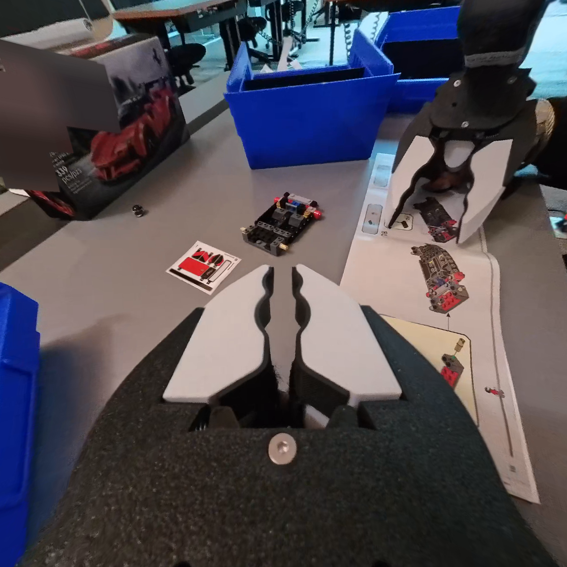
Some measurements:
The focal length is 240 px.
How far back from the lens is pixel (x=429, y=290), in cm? The camera is 21.4 centimeters from pixel (x=429, y=290).
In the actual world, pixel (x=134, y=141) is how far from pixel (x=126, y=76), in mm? approx 77 millimeters
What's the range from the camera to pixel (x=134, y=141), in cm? It's 35.9 centimeters away.
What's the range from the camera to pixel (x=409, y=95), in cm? Its depth is about 42.3 centimeters.
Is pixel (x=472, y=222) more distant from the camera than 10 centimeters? yep
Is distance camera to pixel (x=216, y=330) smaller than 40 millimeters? nope
